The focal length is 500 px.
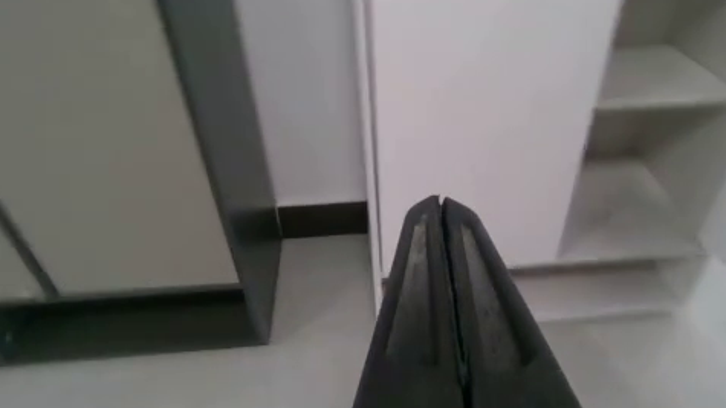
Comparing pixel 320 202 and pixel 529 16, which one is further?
pixel 320 202

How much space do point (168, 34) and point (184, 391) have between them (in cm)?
42.9

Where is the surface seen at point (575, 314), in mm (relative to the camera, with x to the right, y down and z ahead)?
(292, 151, 657)

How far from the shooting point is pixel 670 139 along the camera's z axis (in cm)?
66.2

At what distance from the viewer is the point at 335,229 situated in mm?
851

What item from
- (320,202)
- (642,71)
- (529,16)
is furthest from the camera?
(320,202)

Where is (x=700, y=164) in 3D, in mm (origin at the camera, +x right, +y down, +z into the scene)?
(426, -51, 600)

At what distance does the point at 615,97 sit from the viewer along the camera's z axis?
55.3cm

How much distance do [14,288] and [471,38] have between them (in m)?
0.56

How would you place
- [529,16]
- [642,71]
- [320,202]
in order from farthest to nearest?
[320,202], [642,71], [529,16]

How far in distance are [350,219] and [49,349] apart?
1.496 ft

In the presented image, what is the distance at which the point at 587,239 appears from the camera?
24.63 inches

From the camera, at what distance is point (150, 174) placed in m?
0.50

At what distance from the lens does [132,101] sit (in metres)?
0.46

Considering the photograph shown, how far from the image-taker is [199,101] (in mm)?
472

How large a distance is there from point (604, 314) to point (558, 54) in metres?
0.39

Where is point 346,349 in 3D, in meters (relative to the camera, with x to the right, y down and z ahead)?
(-0.022, 0.196, 0.664)

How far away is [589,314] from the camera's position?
2.150ft

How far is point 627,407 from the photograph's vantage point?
1.879 ft

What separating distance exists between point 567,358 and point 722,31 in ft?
1.45

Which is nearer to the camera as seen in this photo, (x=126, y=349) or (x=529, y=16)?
(x=529, y=16)

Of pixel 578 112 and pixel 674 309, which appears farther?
pixel 674 309

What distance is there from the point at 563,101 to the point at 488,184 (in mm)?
111
